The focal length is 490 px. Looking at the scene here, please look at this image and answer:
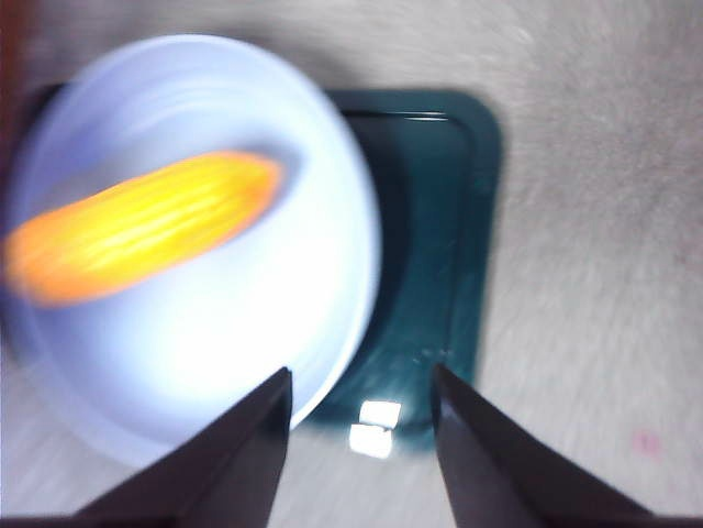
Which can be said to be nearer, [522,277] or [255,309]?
[522,277]

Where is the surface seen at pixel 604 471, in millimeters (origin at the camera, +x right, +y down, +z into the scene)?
(101, 86, 205)

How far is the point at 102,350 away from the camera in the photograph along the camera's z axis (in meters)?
0.266

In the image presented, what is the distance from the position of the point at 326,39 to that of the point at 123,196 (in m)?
0.122

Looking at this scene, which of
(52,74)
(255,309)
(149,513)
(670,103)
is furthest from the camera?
(52,74)

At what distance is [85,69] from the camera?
11.24 inches

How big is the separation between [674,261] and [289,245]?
6.55 inches

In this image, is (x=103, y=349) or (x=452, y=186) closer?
(x=452, y=186)

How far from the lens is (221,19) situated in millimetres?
259

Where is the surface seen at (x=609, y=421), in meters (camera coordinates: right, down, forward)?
(0.103, 0.066, 0.205)

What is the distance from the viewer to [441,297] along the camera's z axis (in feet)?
0.731

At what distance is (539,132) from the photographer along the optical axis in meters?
0.214

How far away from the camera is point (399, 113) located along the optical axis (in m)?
0.228

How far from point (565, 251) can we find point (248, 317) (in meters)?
0.151

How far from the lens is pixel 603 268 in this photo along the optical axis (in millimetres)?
206

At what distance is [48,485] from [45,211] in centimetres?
15.9

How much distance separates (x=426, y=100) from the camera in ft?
0.732
